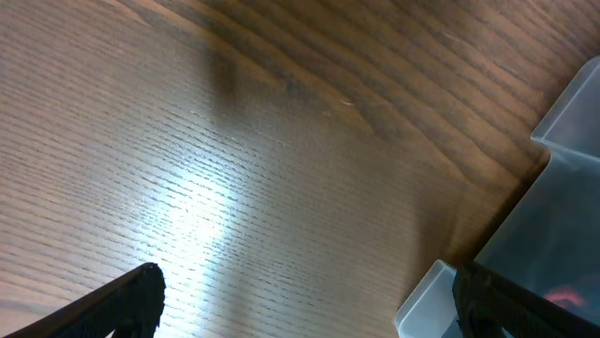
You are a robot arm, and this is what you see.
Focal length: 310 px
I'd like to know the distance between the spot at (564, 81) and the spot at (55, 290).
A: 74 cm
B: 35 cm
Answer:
B
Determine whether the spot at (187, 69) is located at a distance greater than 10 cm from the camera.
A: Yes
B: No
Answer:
A
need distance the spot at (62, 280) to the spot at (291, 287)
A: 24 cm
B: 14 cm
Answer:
B
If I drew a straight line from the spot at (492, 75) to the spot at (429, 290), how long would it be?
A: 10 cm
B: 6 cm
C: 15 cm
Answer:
C
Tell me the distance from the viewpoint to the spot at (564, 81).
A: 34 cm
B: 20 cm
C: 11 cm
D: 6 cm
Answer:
B
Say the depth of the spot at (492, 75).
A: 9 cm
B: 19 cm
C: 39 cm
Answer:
B
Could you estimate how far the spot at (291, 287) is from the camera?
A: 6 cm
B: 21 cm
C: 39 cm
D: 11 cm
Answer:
B
